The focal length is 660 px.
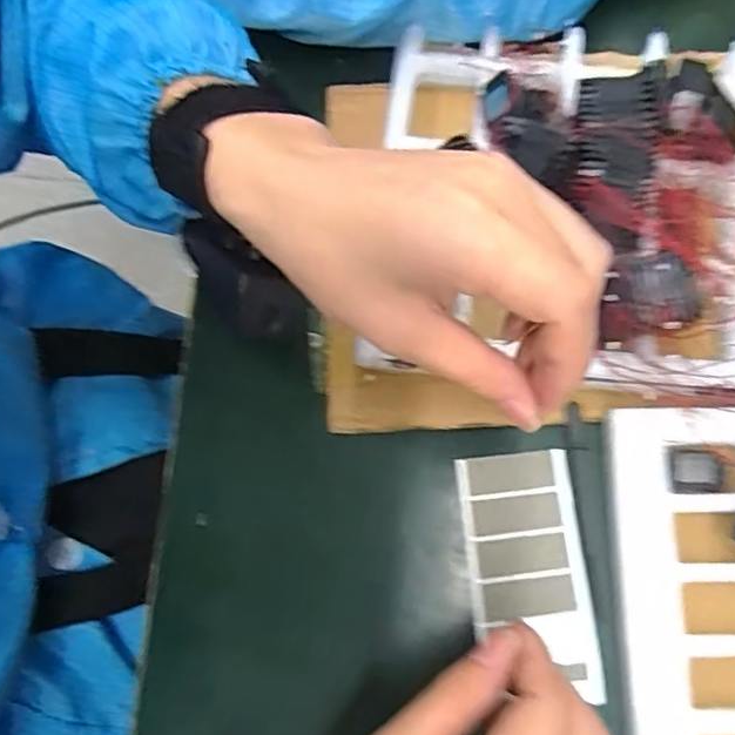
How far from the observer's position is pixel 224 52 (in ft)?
1.002

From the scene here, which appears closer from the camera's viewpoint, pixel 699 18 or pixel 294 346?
pixel 294 346

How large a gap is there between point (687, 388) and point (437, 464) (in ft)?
0.454

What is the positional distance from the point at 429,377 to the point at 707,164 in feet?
0.630

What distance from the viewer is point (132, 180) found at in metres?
0.308

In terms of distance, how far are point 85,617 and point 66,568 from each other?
3.2cm

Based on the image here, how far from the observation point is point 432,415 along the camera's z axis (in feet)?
1.169

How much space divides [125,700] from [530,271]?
41.9 cm

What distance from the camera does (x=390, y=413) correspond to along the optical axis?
0.359 m

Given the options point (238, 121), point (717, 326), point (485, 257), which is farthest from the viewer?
point (717, 326)

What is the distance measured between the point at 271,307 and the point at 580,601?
0.209m

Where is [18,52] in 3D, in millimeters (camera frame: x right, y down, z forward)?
(-143, -130, 309)

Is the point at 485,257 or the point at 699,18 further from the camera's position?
the point at 699,18

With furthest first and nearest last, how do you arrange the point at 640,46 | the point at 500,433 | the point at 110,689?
the point at 110,689, the point at 640,46, the point at 500,433

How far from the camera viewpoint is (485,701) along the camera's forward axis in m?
0.226

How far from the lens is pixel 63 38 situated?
295 millimetres

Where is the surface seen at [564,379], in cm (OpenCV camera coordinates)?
(6.6, 0.5, 21.2)

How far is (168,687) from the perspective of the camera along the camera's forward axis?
333 millimetres

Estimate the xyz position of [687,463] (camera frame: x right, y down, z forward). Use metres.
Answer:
(0.170, 0.051, 0.327)

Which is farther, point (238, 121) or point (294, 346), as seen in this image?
point (294, 346)

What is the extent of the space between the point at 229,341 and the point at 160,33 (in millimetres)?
143

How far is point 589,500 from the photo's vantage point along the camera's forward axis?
331mm

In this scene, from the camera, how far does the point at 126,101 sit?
284 millimetres
